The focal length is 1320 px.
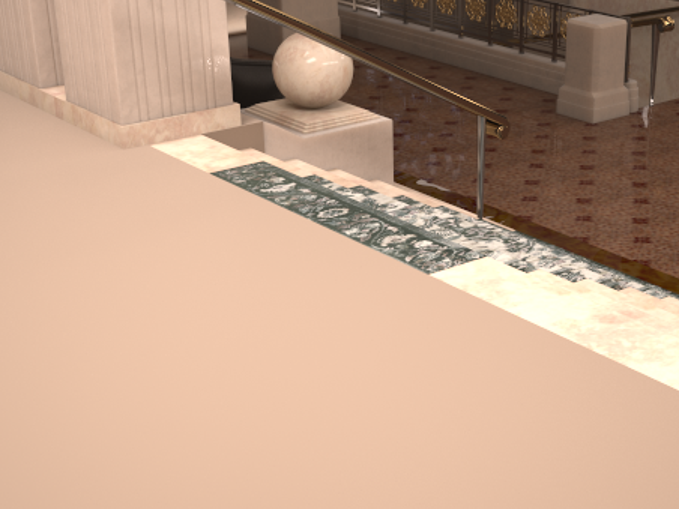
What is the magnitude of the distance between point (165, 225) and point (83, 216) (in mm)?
430

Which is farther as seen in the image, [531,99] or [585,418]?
[531,99]

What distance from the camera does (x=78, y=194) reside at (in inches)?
263

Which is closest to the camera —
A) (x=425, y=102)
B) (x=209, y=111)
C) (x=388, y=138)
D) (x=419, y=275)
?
(x=419, y=275)

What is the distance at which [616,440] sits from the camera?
417cm

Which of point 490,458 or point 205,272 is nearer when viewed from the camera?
point 490,458

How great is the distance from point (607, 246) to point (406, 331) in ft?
12.3

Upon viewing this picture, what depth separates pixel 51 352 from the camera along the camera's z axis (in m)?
4.96

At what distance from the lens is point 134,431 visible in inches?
172

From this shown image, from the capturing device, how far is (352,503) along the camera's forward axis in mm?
3887

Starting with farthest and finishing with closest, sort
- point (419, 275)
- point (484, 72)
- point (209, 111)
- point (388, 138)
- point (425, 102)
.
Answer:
point (484, 72) → point (425, 102) → point (388, 138) → point (209, 111) → point (419, 275)

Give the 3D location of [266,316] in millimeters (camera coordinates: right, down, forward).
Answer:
(-282, 243, 5202)

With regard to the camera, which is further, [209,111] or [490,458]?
[209,111]

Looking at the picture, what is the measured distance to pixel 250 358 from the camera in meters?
4.85

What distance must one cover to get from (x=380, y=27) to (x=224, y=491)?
10.6m

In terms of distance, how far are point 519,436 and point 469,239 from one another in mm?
2190

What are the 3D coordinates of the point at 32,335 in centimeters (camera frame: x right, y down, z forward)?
(-116, 31, 511)

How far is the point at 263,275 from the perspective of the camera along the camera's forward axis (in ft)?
18.4

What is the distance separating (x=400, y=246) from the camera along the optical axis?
586cm

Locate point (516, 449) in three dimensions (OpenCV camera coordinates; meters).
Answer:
(0.56, 0.62, 4.15)

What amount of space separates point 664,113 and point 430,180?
273 cm

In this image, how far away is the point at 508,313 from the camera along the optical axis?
5.15 m

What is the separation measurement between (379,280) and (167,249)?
101 cm
